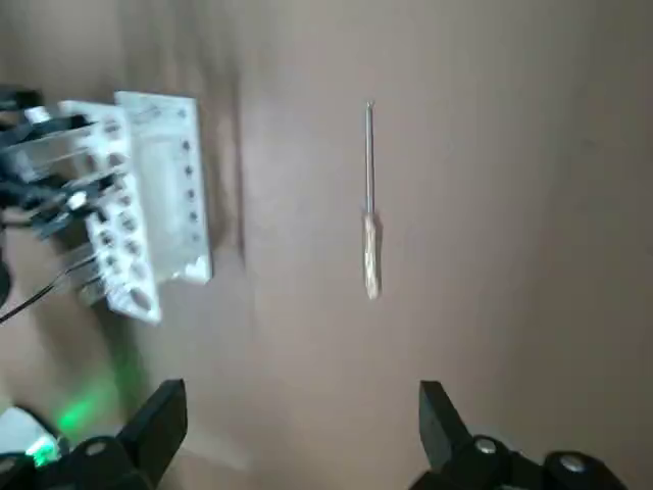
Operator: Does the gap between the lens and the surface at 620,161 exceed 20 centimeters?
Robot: yes
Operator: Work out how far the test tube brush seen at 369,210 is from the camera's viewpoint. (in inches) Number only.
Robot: 15.0
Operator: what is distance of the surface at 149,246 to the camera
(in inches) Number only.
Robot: 15.2
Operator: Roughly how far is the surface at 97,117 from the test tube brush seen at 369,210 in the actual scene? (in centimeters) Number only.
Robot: 25.2
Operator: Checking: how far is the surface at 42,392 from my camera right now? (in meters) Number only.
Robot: 0.827
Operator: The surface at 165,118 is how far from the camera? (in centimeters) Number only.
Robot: 38.5
